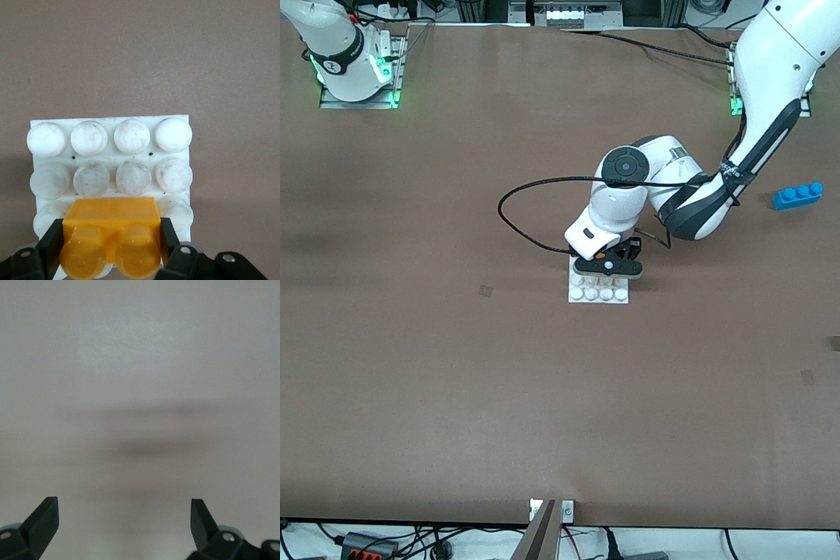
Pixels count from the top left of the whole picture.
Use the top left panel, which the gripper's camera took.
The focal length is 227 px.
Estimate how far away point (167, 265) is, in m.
0.096
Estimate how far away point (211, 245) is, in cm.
20.0
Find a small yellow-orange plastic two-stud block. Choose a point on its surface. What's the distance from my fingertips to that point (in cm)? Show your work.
Where the fingertips would meet: at (113, 228), depth ≈ 16.4 cm
Small yellow-orange plastic two-stud block: at (111, 235), depth ≈ 13.7 cm
Forward = object depth - fingertip depth = 13.7 - 16.4 = -2.7 cm
Right of the fingertips ≈ 0.1 cm
Down from the fingertips ≈ -0.5 cm
Straight-line distance = √(forward² + right² + down²) = √((-2.7)² + 0.1² + (-0.5)²) = 2.7 cm
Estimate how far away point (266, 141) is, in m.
0.195
